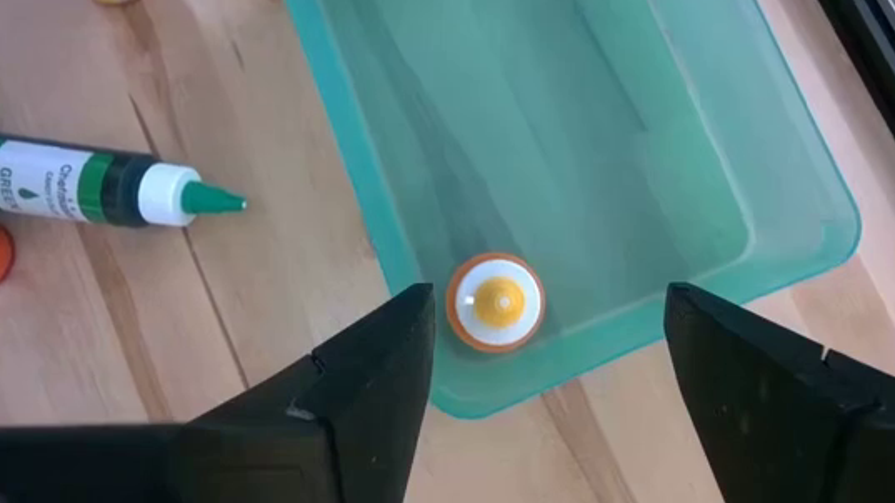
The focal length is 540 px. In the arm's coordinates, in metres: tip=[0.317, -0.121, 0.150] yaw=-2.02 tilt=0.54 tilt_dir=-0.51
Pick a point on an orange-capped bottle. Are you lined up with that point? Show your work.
Orange-capped bottle: pixel (494, 303)
Going straight down, the gripper lands at: (540, 318)
Gap right in the image ~ -0.014 m
Gap up in the image ~ 0.004 m
Image right, in the arm's axes = (cos(yaw), sin(yaw)) = (cos(-2.02), sin(-2.02)) = (-0.434, -0.901)
Image up, in the arm's axes = (-sin(yaw), cos(yaw)) = (0.901, -0.434)
Move = gap right * image right + gap up * image up = -0.014 * (-0.434, -0.901) + 0.004 * (0.901, -0.434) = (0.010, 0.011) m
Target = tip + move = (0.317, -0.121) + (0.010, 0.011) = (0.327, -0.110) m
Distance to move = sqrt(0.010**2 + 0.011**2) = 0.015 m
Lined up (within 0.02 m)? 0.015 < 0.02, so yes
